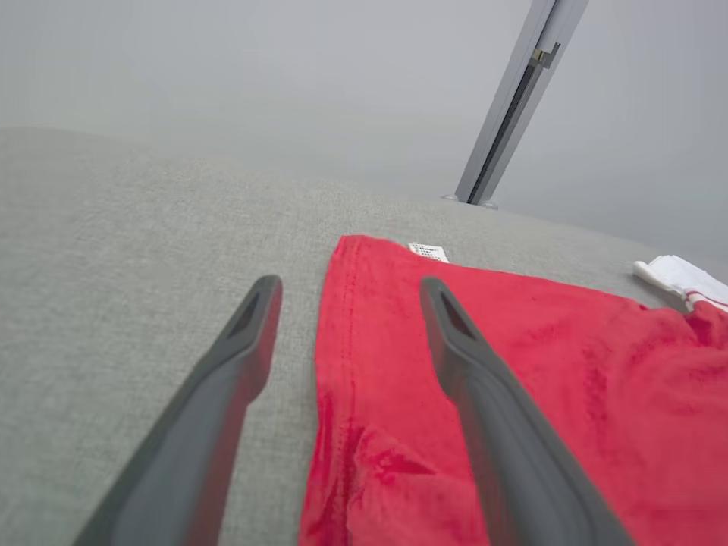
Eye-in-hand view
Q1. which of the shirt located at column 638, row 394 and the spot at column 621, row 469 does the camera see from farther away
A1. Probably the shirt located at column 638, row 394.

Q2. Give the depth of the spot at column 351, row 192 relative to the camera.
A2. Estimated at 33.0 cm.

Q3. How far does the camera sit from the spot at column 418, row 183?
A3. 65.3 cm from the camera.

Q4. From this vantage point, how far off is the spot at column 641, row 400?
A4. That's 18.8 cm.

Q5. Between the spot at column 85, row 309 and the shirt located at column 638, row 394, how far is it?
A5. That's roughly 27.5 cm.

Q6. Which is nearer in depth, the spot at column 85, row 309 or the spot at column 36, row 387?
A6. The spot at column 36, row 387 is closest.

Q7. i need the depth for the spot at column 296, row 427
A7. 14.9 cm from the camera.

